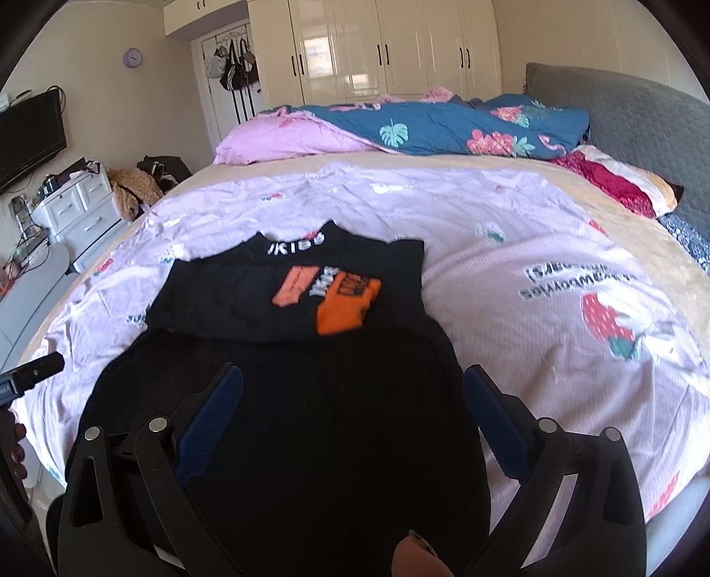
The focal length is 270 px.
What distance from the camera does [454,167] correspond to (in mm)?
721

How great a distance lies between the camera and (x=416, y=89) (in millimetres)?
2031

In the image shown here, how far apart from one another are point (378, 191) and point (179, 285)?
442 millimetres

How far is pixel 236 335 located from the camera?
282mm

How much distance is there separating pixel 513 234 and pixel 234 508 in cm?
51.0

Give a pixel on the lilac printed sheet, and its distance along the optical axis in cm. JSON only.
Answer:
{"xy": [555, 275], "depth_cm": 30.5}

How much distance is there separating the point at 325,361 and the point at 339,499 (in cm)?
12.6

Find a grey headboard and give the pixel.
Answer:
(630, 116)

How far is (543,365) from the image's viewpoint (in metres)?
0.206

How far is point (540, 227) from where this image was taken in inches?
15.95

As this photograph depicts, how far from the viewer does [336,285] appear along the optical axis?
1.023 ft

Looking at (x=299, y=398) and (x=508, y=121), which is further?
(x=508, y=121)

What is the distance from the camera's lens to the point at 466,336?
250mm

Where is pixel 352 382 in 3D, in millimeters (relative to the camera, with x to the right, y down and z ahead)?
(-1, 77, 223)

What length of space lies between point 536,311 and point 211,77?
379.1 centimetres

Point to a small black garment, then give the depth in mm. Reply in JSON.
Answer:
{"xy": [284, 422], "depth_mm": 198}

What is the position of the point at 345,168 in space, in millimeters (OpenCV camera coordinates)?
(-19, -333, 687)

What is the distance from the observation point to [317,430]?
0.622 feet

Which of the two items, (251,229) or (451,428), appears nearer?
(451,428)

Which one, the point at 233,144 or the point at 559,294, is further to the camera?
the point at 233,144
